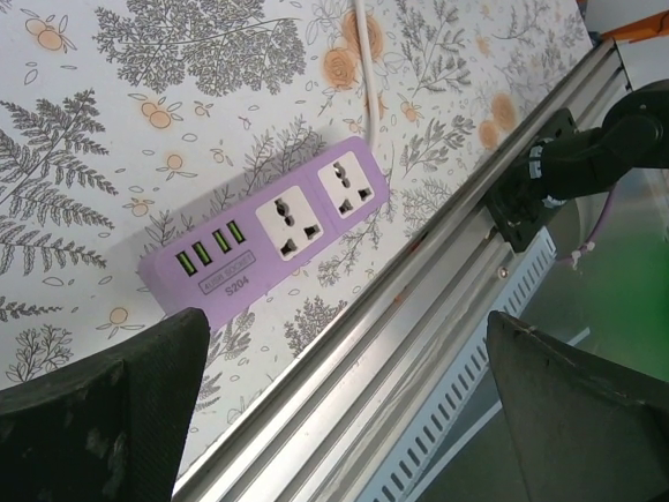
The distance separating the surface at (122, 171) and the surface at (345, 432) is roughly 21.4 cm.
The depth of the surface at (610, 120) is 37.8 cm.
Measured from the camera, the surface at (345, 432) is 30.4 cm away.
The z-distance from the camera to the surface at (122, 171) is 23.9 cm.
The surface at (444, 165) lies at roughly 38.9 cm from the camera.
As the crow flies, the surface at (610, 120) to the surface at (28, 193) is 42.1 cm.
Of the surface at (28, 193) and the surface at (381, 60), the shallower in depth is the surface at (28, 193).
